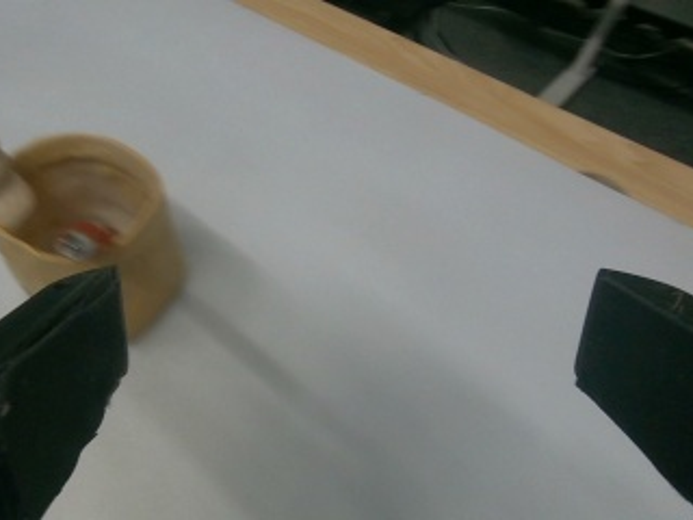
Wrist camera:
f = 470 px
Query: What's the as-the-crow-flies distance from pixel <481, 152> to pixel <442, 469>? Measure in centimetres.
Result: The distance is about 22.7 centimetres.
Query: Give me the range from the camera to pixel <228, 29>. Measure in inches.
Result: That's 16.2 inches.
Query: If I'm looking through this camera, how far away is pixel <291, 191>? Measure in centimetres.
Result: 30.8 centimetres.
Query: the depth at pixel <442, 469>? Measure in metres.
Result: 0.221 metres or so.
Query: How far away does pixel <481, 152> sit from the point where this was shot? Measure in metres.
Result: Depth: 0.356 metres.
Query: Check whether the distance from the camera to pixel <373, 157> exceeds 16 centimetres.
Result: yes
